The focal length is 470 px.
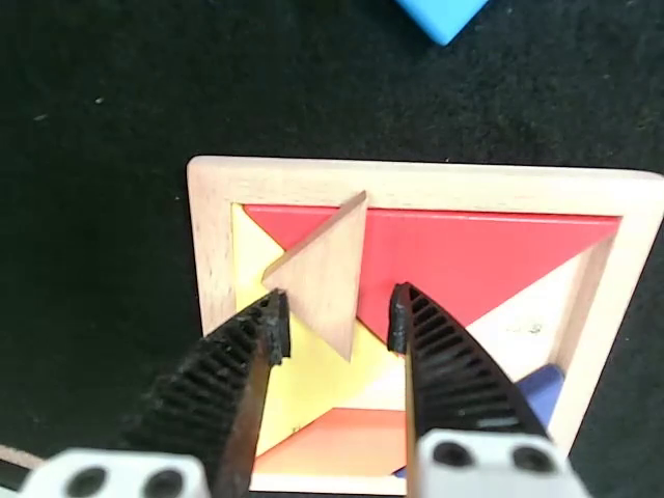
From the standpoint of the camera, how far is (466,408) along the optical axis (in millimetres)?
88

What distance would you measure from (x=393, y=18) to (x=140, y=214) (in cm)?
8.2

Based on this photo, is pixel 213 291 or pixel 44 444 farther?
pixel 44 444

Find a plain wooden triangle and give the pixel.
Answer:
[322, 275]

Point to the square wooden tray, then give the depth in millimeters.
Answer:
[414,176], 118 millimeters

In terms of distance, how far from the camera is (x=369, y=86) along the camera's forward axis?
0.114m

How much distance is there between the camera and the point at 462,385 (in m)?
0.093

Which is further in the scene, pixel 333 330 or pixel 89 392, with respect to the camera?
pixel 89 392

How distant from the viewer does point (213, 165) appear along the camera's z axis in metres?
0.117

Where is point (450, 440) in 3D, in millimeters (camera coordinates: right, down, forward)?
(20, 33, 78)

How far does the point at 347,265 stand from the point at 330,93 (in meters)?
0.043

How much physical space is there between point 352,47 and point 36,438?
0.168 m

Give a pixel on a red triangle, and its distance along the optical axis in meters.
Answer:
(488, 254), 0.127 meters

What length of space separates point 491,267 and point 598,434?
0.091 m

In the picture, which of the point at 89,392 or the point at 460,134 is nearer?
the point at 460,134

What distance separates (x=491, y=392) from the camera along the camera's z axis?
0.091 metres

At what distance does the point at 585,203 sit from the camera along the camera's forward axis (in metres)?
0.122

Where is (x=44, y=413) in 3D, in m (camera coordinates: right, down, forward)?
(-0.096, 0.058, 0.161)

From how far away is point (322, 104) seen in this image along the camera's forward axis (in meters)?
0.116

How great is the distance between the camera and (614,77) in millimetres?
115
